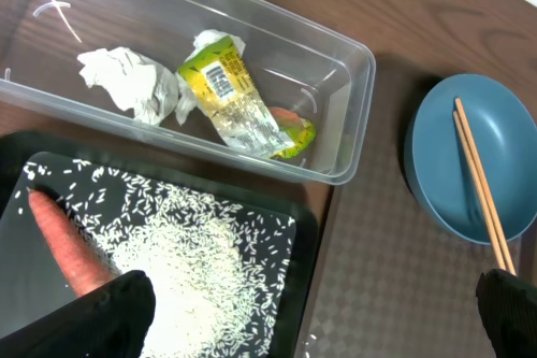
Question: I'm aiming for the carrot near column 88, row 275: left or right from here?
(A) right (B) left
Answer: B

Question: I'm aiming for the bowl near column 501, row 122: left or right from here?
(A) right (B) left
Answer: A

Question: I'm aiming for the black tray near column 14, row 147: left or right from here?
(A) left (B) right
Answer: A

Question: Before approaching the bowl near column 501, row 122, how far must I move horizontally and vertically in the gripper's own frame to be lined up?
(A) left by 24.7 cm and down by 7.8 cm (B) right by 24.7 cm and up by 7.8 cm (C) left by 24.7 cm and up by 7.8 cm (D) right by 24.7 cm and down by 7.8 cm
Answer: D

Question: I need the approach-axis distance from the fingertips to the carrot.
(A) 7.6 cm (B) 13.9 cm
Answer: B

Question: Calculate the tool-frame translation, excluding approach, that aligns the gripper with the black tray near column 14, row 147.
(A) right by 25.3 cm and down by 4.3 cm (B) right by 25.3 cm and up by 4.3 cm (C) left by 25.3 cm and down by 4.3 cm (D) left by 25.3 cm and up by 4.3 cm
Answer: C

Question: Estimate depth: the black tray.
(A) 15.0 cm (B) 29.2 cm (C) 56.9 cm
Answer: B

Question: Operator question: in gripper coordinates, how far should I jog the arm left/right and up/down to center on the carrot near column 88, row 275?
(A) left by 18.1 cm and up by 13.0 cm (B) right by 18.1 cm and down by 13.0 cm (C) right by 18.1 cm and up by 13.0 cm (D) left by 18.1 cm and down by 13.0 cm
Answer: D

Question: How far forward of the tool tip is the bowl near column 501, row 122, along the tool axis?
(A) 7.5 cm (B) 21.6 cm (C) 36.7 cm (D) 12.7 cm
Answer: C

